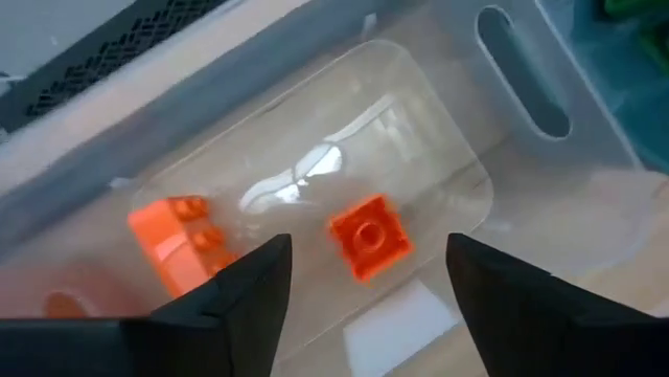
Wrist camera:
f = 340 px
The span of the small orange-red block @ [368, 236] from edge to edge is 3.1 centimetres.
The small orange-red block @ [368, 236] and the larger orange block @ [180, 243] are 8.4 centimetres apart.
